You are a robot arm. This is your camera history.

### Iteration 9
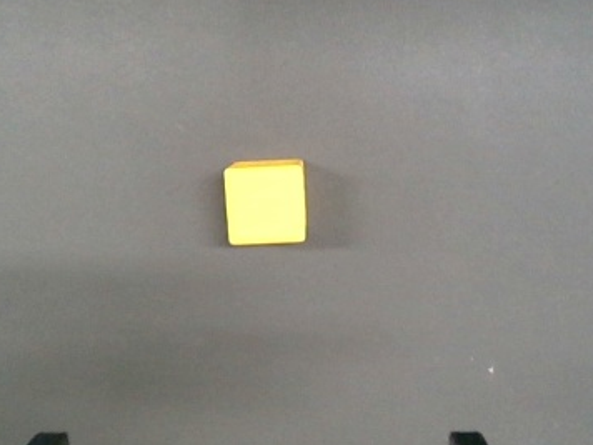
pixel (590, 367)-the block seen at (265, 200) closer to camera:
the block seen at (265, 200)

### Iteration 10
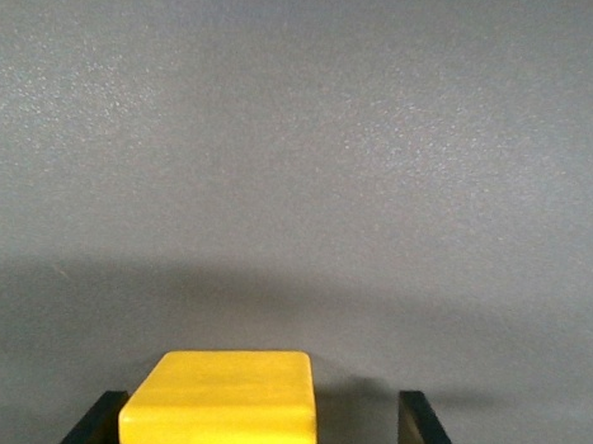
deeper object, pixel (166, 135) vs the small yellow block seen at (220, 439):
pixel (166, 135)

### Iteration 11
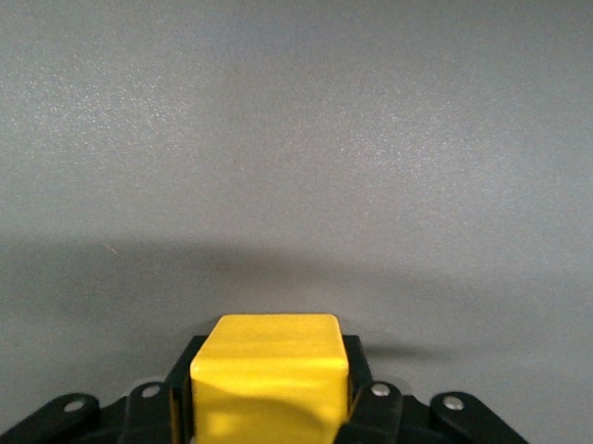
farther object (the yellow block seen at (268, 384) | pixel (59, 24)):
pixel (59, 24)
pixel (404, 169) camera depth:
17 centimetres
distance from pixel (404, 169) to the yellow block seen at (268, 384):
10 centimetres
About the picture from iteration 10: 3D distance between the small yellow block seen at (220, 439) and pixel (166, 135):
10 centimetres
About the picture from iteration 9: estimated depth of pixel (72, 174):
47 centimetres

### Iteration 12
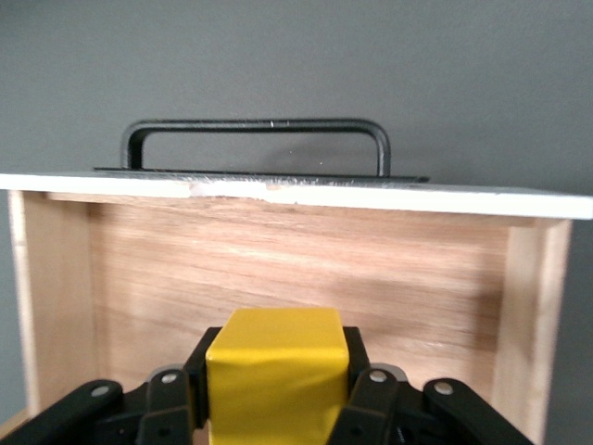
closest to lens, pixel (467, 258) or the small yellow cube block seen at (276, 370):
the small yellow cube block seen at (276, 370)

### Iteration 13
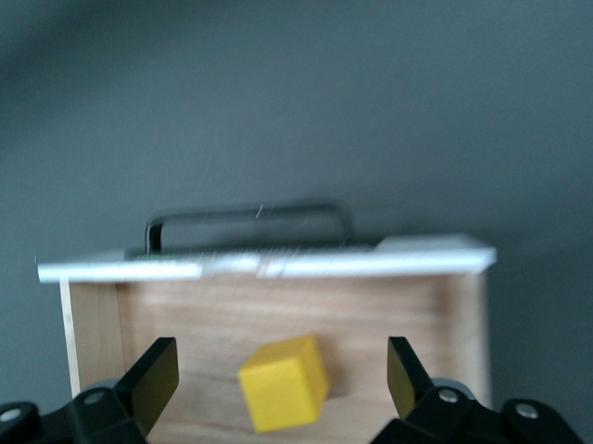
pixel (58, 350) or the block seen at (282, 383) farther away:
pixel (58, 350)
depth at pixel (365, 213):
39 centimetres
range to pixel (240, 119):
40 centimetres
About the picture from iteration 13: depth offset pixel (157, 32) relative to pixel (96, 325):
10 centimetres
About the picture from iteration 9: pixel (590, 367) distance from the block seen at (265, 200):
28 centimetres
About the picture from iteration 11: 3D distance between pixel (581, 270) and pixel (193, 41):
20 centimetres
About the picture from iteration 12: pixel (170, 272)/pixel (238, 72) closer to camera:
pixel (170, 272)
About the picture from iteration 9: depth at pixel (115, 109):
46 centimetres
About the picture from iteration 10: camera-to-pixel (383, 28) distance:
17 centimetres
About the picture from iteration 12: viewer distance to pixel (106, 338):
29 centimetres
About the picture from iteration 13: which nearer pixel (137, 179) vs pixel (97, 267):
pixel (97, 267)
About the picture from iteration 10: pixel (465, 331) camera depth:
17 centimetres
